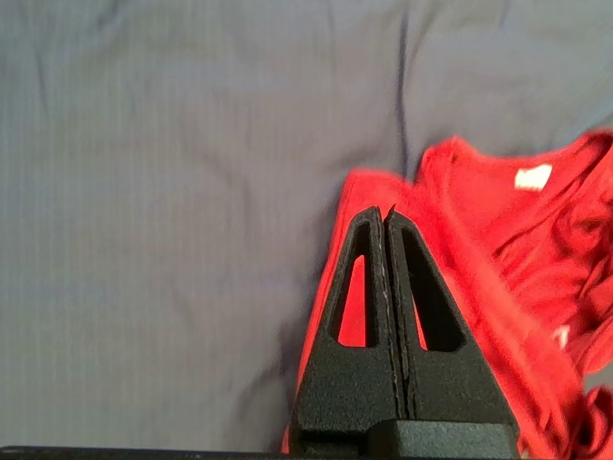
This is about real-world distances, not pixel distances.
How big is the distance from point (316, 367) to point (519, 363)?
233 mm

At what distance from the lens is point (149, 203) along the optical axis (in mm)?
250

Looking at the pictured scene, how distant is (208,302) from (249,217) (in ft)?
0.19

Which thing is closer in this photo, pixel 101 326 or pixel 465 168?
pixel 101 326

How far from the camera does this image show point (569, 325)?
0.34 m

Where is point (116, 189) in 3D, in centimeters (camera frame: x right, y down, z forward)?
(-10.6, -2.3, 24.4)

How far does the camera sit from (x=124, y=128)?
0.819 ft

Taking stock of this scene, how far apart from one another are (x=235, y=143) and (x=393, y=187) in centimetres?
11.0

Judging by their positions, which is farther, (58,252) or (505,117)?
(505,117)

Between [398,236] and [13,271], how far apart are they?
8.15 inches

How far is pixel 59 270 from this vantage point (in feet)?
0.76

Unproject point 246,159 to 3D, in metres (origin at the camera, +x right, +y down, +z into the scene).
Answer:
(-0.039, -0.045, 0.275)

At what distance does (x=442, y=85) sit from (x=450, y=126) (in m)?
0.03

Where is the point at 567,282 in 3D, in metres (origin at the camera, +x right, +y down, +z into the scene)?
(0.228, 0.046, 0.344)

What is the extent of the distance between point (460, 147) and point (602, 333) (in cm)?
19.3

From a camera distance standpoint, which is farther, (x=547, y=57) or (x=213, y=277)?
(x=547, y=57)

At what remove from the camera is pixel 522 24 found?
1.293 ft

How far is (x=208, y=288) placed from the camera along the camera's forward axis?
25.6cm

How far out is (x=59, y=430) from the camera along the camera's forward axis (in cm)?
22.6

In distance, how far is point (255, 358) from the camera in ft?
0.86

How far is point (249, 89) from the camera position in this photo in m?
0.28
